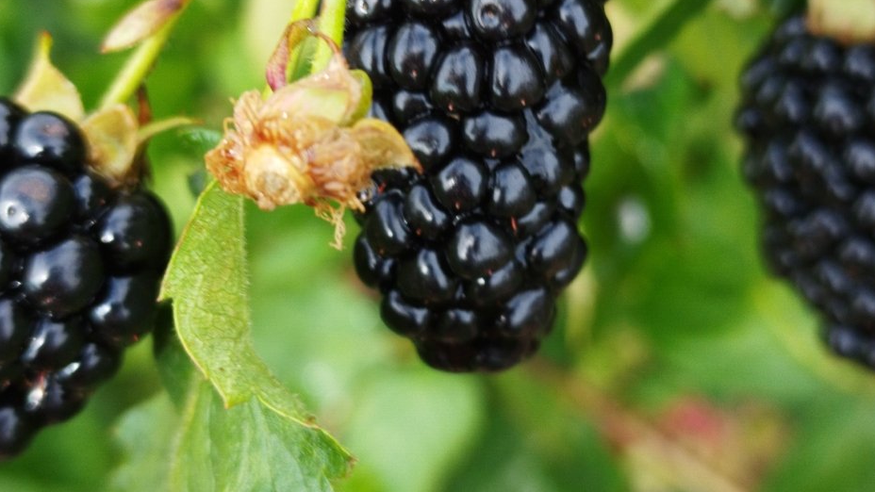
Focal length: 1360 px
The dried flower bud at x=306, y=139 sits 8.5 cm from the camera.
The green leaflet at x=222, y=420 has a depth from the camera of 9.8 cm.
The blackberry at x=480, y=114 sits 9.2 cm from the camera.
